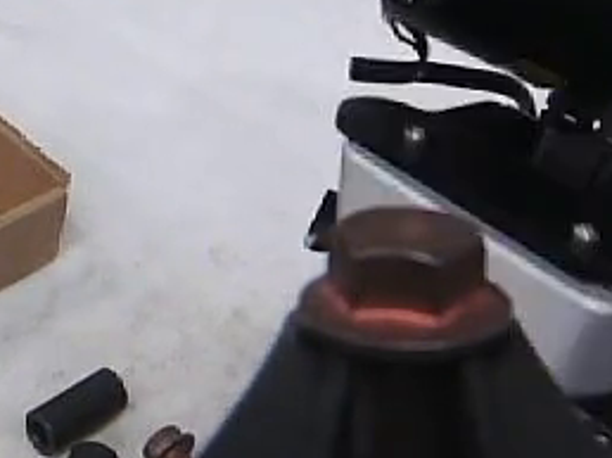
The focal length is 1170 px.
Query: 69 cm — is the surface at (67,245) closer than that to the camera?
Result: Yes.
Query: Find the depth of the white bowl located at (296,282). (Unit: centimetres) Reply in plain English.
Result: This photo doesn't show any white bowl.
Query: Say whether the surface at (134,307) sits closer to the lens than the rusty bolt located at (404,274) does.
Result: No.
